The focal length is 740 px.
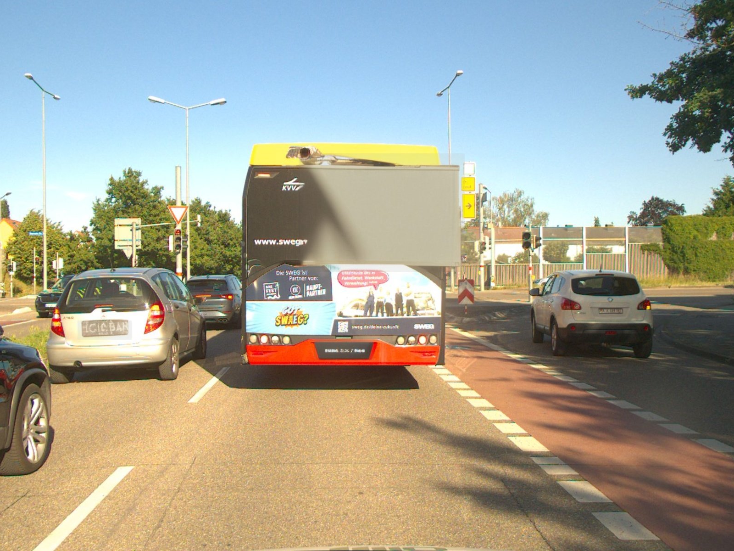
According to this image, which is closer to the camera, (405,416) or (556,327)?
(405,416)

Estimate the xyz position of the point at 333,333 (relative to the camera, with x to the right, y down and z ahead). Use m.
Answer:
(-0.41, 0.67, 9.04)

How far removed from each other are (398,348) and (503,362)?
416 cm

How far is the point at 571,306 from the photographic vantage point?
13.5m

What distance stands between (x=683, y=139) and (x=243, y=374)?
407 inches

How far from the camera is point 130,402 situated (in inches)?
348

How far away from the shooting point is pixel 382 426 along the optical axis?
24.4ft

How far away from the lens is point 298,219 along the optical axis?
905 cm

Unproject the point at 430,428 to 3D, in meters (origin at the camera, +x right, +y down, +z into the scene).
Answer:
(0.63, 1.45, 7.42)

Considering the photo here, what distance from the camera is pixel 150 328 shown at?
10.3 m

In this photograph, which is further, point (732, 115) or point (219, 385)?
point (732, 115)

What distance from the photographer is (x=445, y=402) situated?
29.0 feet

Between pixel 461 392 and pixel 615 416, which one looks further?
pixel 461 392

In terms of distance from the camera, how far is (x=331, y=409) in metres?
8.34

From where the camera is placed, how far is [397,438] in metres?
7.01

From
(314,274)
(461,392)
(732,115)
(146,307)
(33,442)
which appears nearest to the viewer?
(33,442)

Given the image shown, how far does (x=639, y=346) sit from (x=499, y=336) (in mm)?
4452

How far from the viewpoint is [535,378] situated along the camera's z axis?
11.0 meters

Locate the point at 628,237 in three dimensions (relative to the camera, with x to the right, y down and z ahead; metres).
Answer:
(23.32, -3.24, 66.55)

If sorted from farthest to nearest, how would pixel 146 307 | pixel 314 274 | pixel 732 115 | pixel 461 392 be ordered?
pixel 732 115 → pixel 146 307 → pixel 461 392 → pixel 314 274

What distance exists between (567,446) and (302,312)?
3.61m

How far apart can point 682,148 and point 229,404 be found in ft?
37.6

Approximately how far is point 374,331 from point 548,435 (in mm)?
2692
